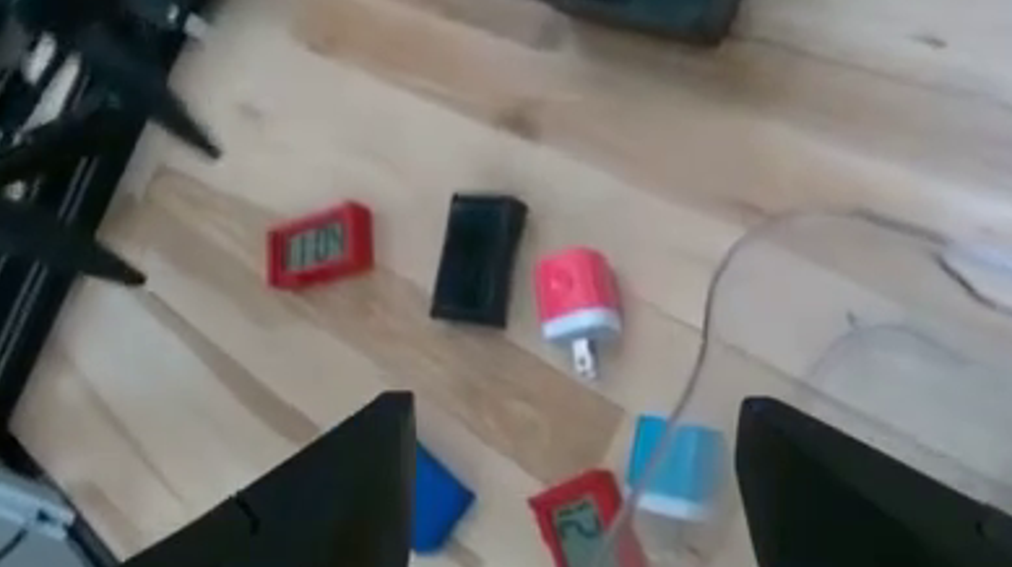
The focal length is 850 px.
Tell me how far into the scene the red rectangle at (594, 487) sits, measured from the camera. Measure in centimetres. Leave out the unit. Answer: 34.1
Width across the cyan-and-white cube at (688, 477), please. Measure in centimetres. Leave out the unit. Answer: 3.5
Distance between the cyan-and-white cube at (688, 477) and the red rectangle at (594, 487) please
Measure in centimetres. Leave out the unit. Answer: 4.8
